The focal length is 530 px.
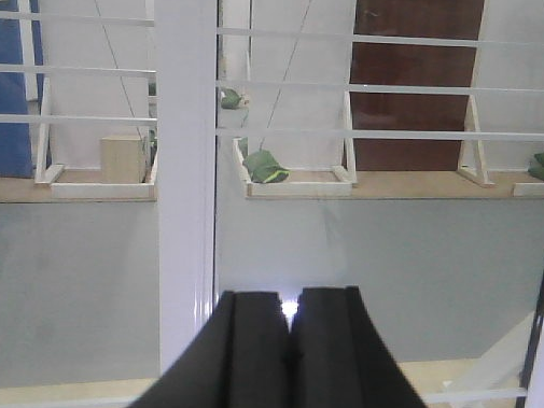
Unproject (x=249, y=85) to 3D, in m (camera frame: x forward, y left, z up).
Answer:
(0.603, 0.025, 0.134)

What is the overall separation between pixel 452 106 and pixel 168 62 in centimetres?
35.5

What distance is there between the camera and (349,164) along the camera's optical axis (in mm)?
667

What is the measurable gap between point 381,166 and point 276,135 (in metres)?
0.146

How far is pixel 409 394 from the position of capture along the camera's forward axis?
80 mm

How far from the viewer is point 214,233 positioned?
2.096 ft

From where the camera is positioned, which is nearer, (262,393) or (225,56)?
(262,393)

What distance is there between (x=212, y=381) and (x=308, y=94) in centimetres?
57.2

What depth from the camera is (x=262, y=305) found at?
104 millimetres

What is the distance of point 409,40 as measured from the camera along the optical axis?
635 millimetres

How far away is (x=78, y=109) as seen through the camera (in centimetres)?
60.3

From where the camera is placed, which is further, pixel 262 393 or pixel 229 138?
pixel 229 138

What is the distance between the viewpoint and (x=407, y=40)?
63.4cm

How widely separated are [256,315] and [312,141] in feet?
1.830

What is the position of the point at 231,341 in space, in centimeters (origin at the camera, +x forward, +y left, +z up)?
(9.4, 0.7, -2.4)

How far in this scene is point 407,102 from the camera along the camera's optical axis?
2.169ft

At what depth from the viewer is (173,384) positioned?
81mm

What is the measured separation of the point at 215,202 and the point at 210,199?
1.1 cm

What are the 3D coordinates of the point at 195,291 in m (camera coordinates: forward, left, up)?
(0.654, 0.092, -0.106)

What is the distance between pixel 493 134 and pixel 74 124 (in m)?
0.512
